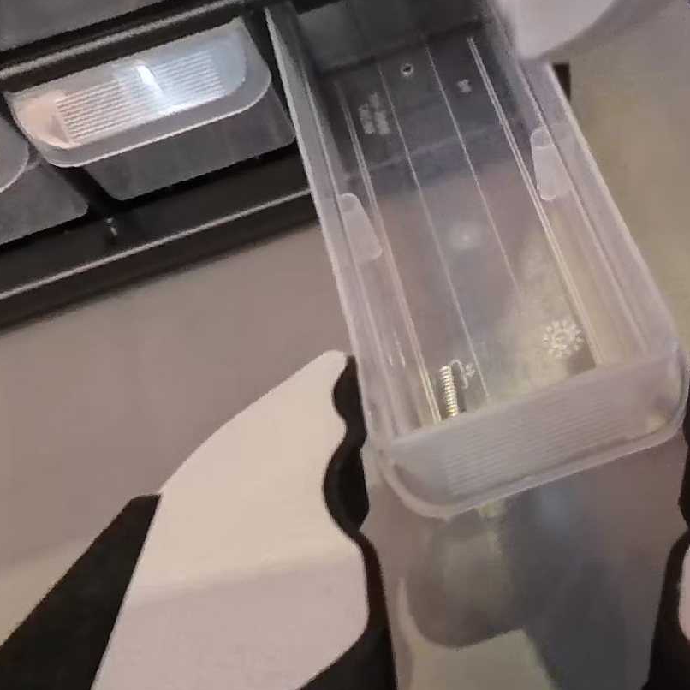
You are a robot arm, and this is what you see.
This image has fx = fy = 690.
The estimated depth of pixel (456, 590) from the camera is 0.154 metres.
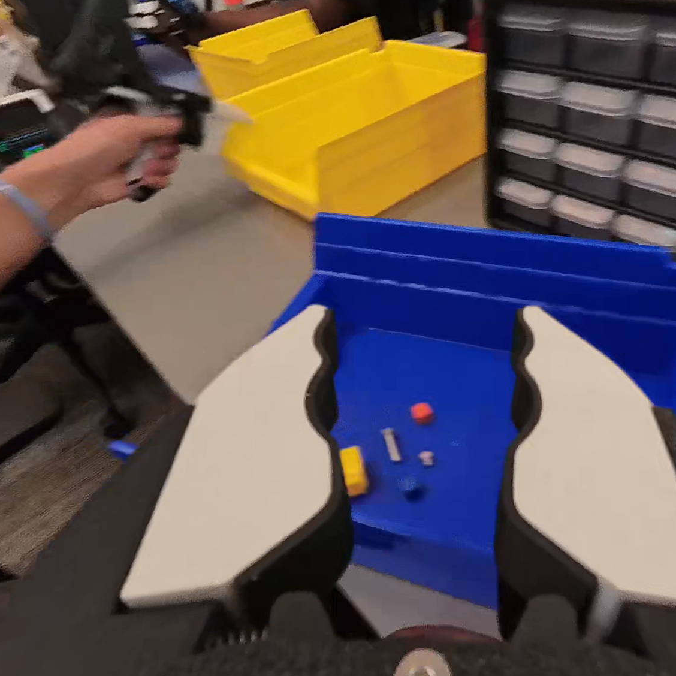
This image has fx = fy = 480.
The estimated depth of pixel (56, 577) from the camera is 0.070 metres.
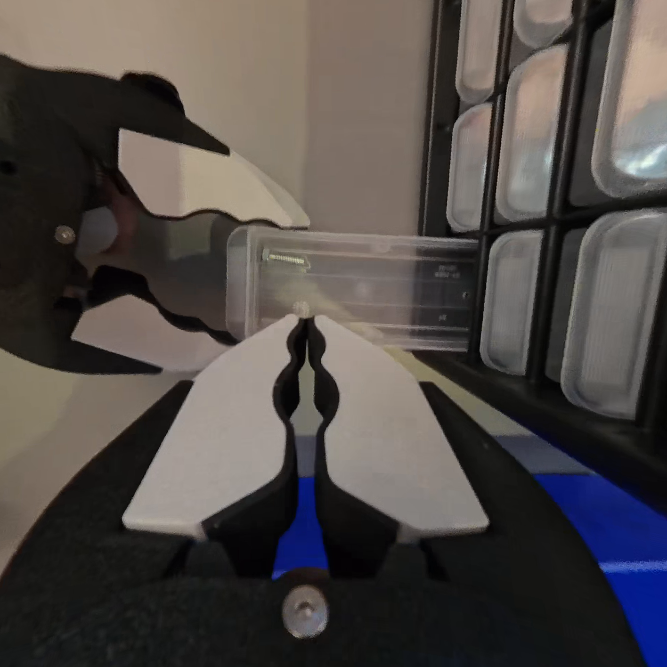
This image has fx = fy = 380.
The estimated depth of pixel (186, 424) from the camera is 0.080 metres.
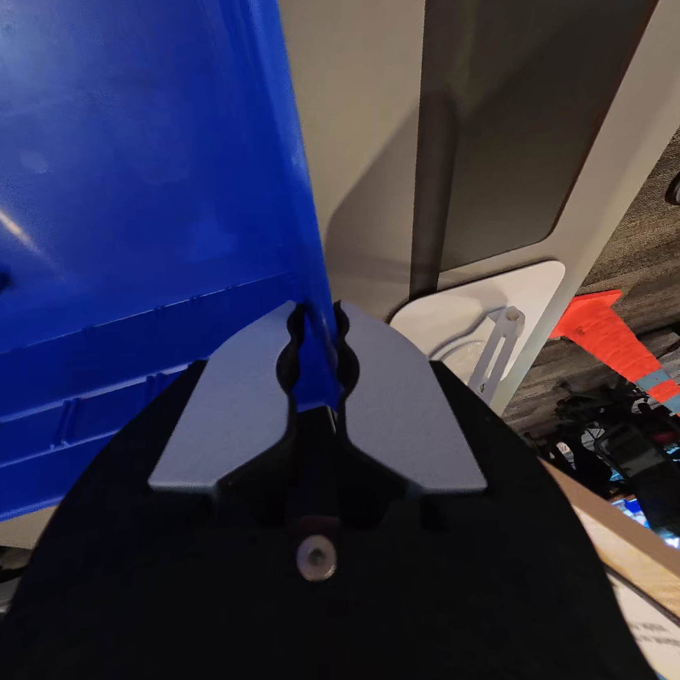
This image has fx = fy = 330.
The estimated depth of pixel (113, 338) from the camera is 0.184 metres.
